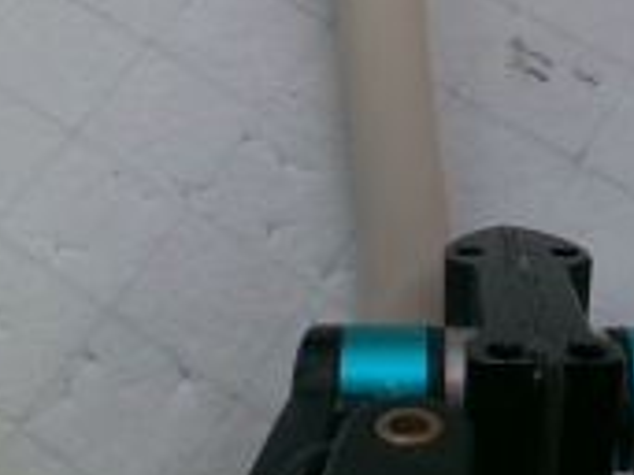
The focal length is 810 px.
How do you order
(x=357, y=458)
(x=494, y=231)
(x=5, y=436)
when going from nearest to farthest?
1. (x=357, y=458)
2. (x=494, y=231)
3. (x=5, y=436)

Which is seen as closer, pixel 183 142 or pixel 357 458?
pixel 357 458

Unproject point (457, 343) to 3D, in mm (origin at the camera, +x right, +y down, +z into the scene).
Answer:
(13, 10, 75)

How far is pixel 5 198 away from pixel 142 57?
1.23 inches

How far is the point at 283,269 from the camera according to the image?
12.3cm

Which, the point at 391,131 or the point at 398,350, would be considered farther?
the point at 391,131

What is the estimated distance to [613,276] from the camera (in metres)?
0.12

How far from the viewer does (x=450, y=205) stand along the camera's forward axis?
123 mm

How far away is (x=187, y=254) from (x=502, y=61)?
5.9cm

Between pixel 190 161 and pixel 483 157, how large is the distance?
0.05 m

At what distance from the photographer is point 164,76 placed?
137 millimetres

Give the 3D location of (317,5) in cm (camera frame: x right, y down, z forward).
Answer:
(0.1, -3.9, 13.9)

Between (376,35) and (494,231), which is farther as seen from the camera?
(376,35)

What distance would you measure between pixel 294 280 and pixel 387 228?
0.02 metres

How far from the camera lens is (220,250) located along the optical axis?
0.12 m

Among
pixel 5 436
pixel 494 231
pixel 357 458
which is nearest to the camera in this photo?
pixel 357 458

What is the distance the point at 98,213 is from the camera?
13.0 centimetres

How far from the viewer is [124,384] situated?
120mm

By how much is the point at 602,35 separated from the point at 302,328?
69 millimetres

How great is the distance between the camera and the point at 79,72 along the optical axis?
0.14 m

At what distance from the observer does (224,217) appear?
127 mm

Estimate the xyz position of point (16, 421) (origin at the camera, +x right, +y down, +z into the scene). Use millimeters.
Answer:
(-42, 26, 120)
